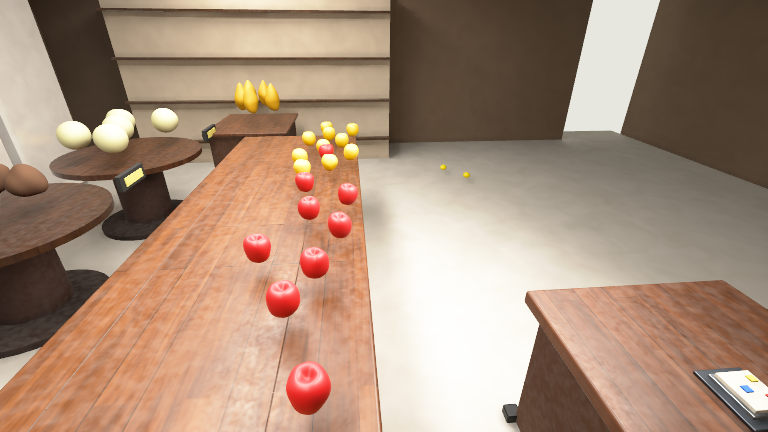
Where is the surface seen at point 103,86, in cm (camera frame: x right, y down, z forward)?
(-473.8, -218.8, 616.2)

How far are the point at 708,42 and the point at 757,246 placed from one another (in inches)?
156.93

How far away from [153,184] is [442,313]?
3.228 metres

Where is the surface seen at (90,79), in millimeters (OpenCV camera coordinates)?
(-4906, -2282, 6097)

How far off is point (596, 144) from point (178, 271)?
24.580ft

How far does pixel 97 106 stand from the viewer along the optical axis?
6292mm

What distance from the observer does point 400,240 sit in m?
3.755

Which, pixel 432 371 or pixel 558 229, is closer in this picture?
pixel 432 371

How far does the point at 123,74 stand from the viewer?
17.280 feet

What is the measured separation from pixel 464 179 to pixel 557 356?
3.957 metres

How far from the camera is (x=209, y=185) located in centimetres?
281.9

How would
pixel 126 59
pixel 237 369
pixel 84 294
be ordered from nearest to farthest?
pixel 237 369
pixel 84 294
pixel 126 59

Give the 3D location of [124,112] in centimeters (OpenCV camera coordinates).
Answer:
(-275.9, -110.1, 387.9)

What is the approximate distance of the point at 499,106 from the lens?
693.0cm

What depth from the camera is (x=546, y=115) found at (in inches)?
279.26

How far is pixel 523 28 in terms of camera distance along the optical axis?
250.21 inches

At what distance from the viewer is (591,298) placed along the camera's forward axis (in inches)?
64.61

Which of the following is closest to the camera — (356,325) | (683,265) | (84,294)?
(356,325)

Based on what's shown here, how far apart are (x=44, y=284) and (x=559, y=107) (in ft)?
25.444

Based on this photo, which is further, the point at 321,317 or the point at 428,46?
the point at 428,46

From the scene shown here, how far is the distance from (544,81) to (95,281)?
7244mm

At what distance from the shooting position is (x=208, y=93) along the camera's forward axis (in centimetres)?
548.4

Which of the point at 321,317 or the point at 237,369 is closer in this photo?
the point at 237,369
